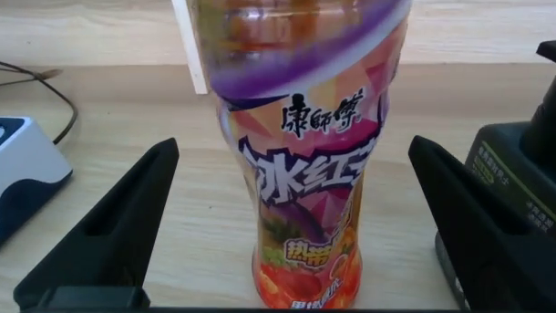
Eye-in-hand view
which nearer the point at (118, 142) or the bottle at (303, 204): the bottle at (303, 204)
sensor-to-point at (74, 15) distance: 48.4 cm
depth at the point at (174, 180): 27.8 cm
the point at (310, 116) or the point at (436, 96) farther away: the point at (436, 96)
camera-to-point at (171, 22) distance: 45.4 cm
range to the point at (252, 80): 7.5 cm
